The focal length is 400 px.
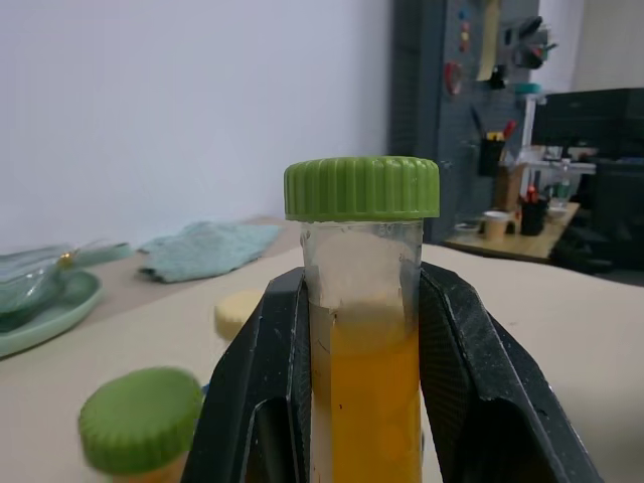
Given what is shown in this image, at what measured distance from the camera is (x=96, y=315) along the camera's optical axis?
1.399ft

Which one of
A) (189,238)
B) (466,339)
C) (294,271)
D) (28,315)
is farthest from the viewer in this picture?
(189,238)

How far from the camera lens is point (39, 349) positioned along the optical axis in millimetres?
360

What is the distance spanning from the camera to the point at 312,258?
8.4 centimetres

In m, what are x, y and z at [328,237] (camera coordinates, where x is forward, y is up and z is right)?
(0.080, 0.001, 0.001)

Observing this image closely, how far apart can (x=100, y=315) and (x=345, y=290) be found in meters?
0.429

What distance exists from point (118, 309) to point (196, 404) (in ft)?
1.222

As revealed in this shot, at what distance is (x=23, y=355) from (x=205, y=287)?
19.9 centimetres

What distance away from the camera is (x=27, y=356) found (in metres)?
0.349

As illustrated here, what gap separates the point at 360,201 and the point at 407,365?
37mm

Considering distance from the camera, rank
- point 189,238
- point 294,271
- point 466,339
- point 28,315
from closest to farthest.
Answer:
point 466,339 → point 294,271 → point 28,315 → point 189,238

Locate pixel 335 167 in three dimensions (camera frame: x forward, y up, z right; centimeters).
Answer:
(7.2, 1.4, 0.2)

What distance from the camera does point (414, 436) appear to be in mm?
89

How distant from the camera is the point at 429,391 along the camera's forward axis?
3.13 inches

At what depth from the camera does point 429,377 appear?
79 mm

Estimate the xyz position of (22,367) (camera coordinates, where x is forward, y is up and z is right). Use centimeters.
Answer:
(33.4, -10.5, -25.5)

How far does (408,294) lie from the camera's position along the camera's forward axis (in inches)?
3.25

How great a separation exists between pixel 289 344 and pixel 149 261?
50.8cm

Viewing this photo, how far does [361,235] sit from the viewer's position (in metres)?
0.078

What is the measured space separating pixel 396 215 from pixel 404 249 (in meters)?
0.010

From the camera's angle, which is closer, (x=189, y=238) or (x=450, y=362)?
(x=450, y=362)

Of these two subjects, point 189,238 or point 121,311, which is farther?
point 189,238

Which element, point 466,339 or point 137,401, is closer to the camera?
point 466,339
